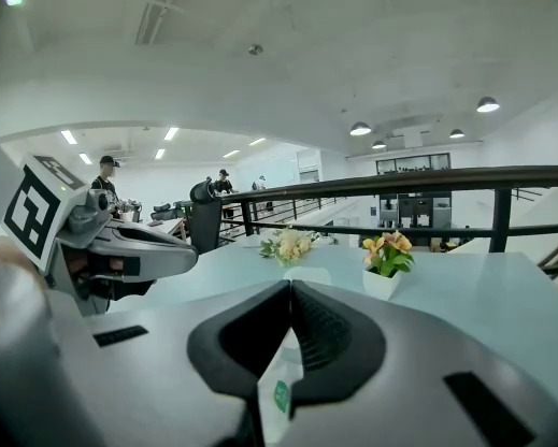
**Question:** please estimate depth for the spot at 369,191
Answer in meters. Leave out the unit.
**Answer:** 0.58

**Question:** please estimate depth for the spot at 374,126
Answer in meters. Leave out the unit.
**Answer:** 4.65

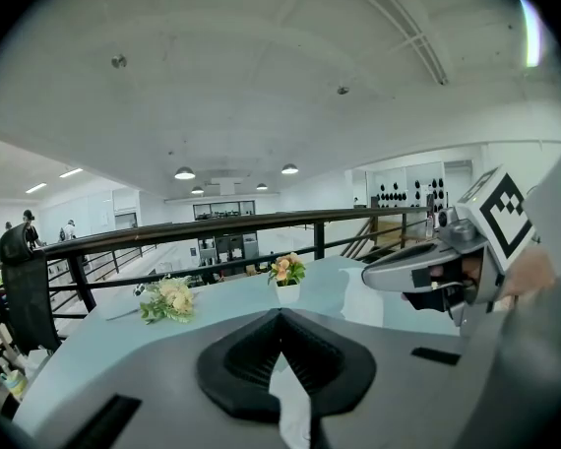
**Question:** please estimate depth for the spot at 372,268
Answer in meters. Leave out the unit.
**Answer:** 0.15

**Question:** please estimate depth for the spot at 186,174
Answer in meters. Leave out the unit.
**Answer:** 3.27

